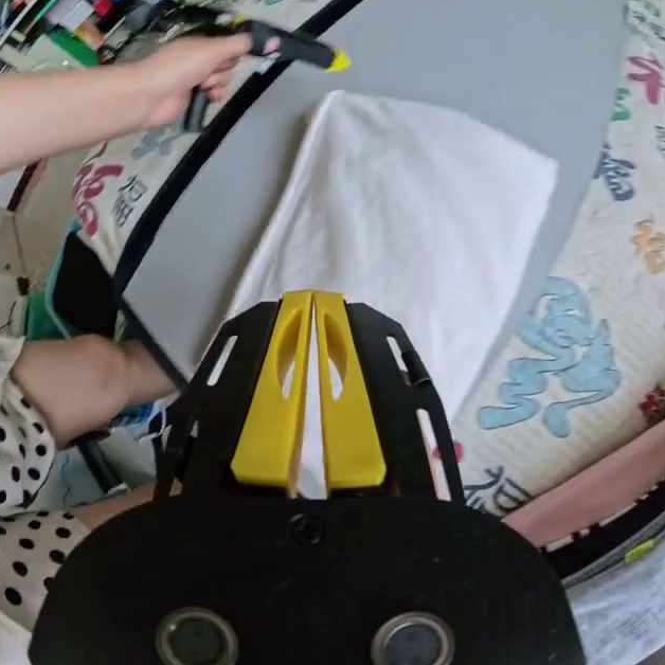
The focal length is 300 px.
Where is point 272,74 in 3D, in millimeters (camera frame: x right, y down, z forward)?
(-97, -437, 387)

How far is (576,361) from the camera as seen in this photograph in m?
0.291

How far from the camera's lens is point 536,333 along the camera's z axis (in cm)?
30.7

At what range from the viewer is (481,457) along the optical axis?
0.318 m

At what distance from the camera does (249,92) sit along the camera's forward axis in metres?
0.396

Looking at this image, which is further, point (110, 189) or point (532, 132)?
point (110, 189)

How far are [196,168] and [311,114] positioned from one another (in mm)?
203

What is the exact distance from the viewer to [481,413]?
32.1 centimetres

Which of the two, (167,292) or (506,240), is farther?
(167,292)

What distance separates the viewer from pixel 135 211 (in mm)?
440

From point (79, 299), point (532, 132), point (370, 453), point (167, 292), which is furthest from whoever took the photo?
point (79, 299)

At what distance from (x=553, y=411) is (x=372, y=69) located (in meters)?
0.529

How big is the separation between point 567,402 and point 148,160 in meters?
0.771

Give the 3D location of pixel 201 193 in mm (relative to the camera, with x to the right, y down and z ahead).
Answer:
(-199, -211, 399)

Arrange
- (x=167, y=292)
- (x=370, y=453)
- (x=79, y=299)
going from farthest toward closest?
(x=79, y=299)
(x=167, y=292)
(x=370, y=453)

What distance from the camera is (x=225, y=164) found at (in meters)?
0.393

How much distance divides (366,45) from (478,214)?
0.350 metres

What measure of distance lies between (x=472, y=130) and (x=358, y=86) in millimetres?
181

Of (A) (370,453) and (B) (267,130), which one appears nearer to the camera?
(A) (370,453)

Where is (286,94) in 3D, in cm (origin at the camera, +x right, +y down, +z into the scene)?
(-6.8, -37.2, 37.6)

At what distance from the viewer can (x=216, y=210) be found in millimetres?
390

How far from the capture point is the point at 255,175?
1.241 ft

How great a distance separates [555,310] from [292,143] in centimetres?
40.6
